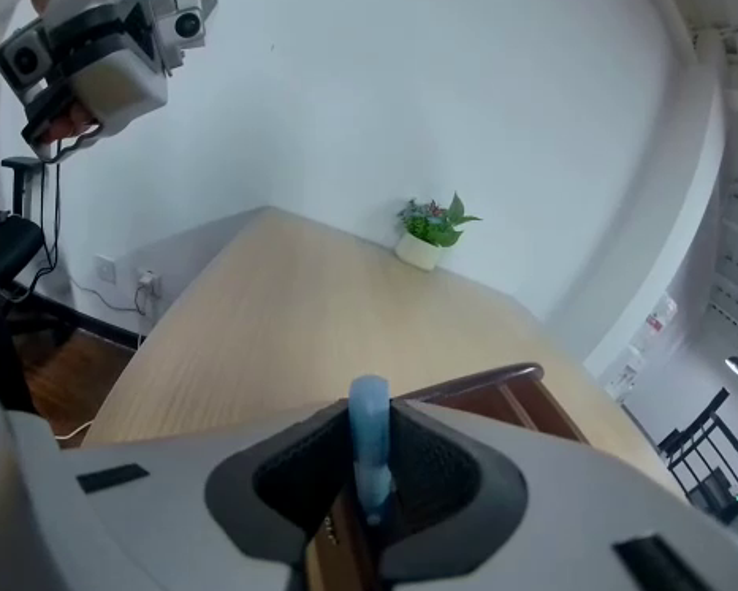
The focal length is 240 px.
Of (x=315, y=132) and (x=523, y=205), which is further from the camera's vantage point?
(x=523, y=205)

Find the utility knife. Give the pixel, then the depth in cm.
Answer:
[371, 447], 9.5 cm

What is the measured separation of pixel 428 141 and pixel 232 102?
1.740ft

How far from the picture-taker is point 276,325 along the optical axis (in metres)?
0.26

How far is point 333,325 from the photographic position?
0.986 feet

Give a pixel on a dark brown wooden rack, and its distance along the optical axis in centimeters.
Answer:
(505, 400), 12.3 centimeters

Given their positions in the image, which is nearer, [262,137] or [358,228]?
[262,137]

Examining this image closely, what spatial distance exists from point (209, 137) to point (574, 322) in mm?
1667

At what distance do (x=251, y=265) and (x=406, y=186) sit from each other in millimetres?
494

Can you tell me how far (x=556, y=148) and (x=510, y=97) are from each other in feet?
0.86

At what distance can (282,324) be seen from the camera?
10.35 inches

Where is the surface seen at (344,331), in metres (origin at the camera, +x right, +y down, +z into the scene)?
(-0.031, 0.046, 0.300)

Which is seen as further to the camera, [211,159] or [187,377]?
[211,159]

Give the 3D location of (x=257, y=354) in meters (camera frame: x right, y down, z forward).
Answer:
(-0.106, 0.056, 0.213)

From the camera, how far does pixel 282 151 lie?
1.761 ft

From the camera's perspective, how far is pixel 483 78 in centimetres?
47.9

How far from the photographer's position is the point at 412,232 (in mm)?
653

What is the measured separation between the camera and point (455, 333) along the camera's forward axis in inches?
16.71

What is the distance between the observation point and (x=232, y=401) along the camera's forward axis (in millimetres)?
165
